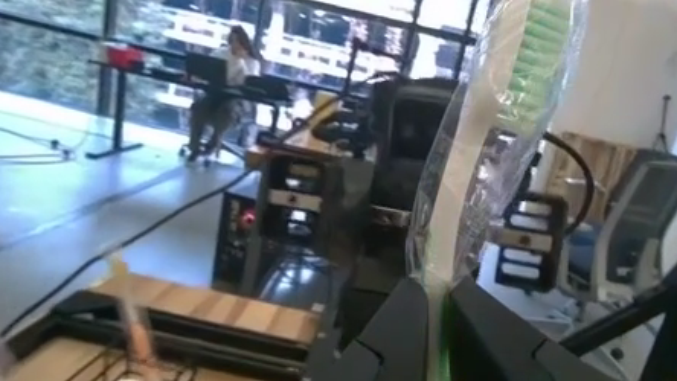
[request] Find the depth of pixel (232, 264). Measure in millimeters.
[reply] 2451 millimeters, roughly.
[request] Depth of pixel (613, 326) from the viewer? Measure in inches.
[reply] I'd estimate 20.9 inches.
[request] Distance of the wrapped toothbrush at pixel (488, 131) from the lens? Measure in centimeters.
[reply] The depth is 10.3 centimeters.
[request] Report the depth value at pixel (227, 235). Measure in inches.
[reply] Around 98.7 inches.
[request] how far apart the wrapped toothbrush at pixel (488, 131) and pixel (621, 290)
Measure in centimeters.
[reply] About 237.7 centimeters, straight-line.
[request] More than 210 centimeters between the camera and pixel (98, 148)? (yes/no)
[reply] yes
